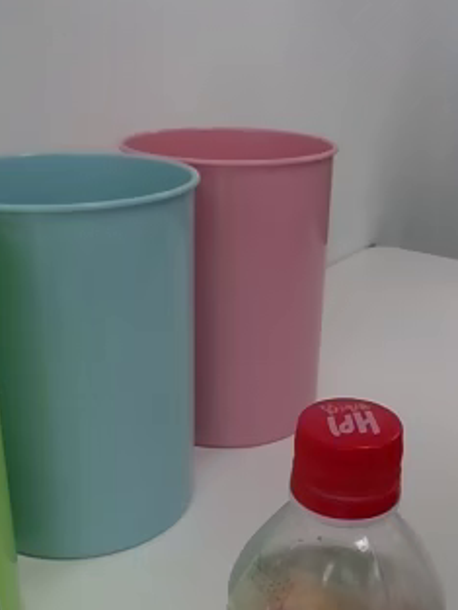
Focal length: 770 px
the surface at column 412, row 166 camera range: 119.1 centimetres
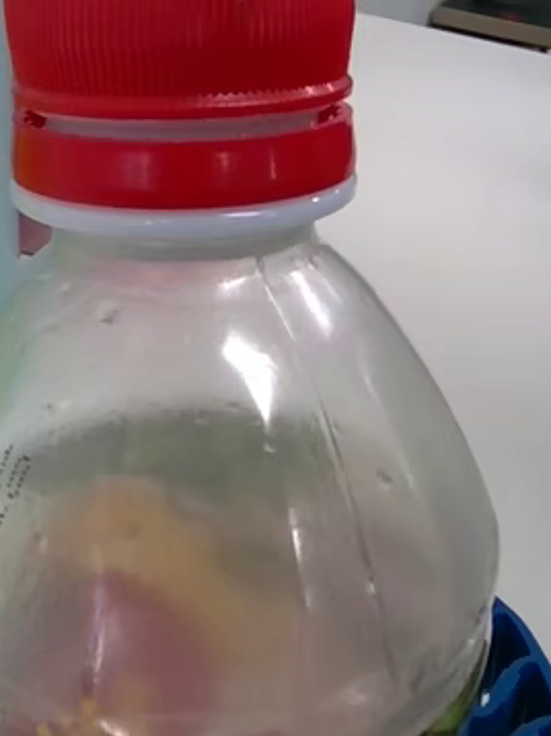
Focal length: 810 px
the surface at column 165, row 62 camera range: 8.4 centimetres
